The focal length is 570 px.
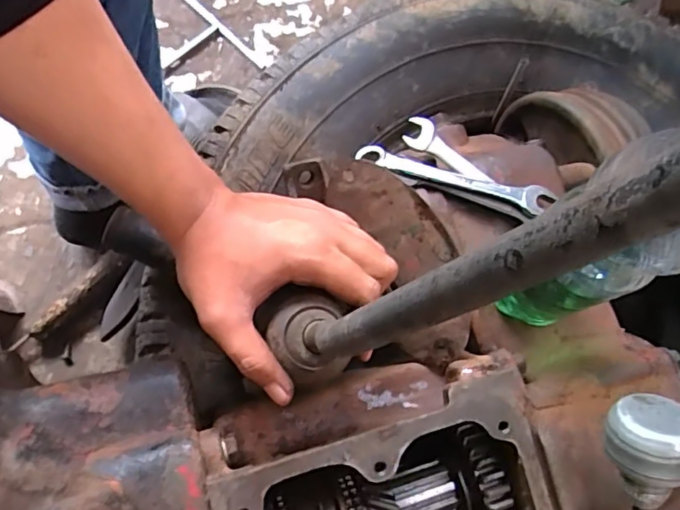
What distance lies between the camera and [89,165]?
12.55 inches

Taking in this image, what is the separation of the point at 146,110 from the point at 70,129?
0.133 ft

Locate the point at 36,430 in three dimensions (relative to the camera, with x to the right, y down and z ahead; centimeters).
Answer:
(-18.2, 10.5, 34.1)

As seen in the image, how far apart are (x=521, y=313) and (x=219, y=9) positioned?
0.63m

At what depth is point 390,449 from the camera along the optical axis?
0.35 m

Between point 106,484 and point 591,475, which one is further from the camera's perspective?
point 591,475

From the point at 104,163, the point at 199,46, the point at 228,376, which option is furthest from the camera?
the point at 199,46

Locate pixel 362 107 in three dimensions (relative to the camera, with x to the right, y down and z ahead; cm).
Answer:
(2.3, -15.0, 58.1)

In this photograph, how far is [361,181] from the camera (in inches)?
15.79

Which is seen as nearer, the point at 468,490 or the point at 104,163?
the point at 104,163

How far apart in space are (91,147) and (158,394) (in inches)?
6.37

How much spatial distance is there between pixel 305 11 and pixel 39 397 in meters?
0.63

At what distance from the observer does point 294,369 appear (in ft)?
1.10

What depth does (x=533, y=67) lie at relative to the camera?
603 millimetres

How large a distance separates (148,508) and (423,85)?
463mm

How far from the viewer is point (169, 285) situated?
1.663 feet

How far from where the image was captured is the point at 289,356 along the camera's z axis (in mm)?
335

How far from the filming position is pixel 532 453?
36.4cm

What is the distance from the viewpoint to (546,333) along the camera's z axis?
1.386 feet

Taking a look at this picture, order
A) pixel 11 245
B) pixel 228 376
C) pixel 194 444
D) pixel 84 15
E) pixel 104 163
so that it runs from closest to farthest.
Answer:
pixel 84 15, pixel 104 163, pixel 194 444, pixel 228 376, pixel 11 245

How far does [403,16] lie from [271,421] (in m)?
0.42

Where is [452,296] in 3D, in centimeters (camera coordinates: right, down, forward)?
(3.3, 1.2, 16.4)
